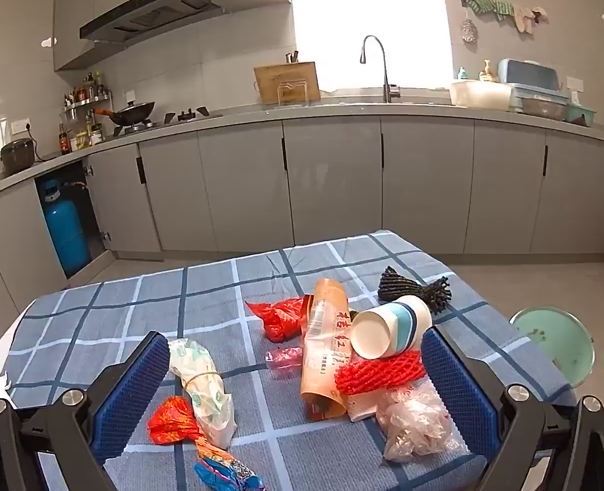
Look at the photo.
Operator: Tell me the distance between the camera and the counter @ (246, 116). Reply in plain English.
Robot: From the lens, the counter @ (246, 116) is about 128.5 cm away.
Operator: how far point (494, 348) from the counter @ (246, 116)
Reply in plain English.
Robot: The distance separating point (494, 348) and the counter @ (246, 116) is roughly 128.6 cm.
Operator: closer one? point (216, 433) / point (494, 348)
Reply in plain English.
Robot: Between point (216, 433) and point (494, 348), the one that comes first in depth is point (216, 433).
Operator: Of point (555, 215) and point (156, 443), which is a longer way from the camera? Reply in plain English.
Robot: Of point (555, 215) and point (156, 443), the more distant from the viewpoint is point (555, 215).
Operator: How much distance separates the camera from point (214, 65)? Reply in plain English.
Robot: The depth of point (214, 65) is 170.7 cm.
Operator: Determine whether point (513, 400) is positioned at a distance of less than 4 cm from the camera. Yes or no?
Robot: no
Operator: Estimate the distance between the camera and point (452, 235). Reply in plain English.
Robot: Point (452, 235) has a depth from the camera of 136.8 cm.
